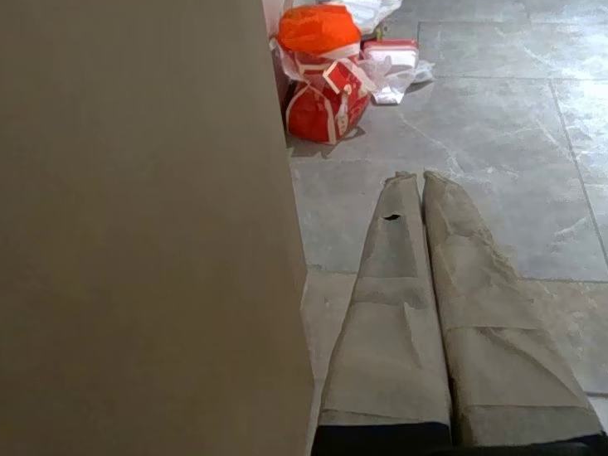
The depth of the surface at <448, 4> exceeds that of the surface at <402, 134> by 0.6 m.
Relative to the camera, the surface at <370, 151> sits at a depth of 1.4 m.
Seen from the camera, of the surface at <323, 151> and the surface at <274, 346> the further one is the surface at <323, 151>.
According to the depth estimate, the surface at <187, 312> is 0.4 m from the camera.
